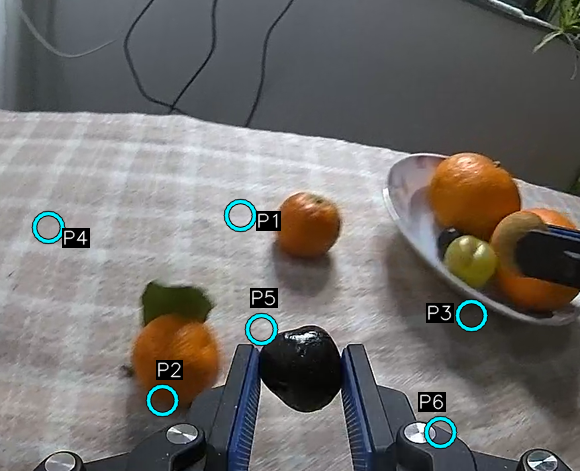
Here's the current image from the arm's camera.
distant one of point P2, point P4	point P4
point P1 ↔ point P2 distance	5.5 inches
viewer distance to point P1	10.3 inches
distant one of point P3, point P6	point P3
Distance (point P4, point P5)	5.5 inches
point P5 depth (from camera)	7.9 inches
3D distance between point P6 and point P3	7.3 inches
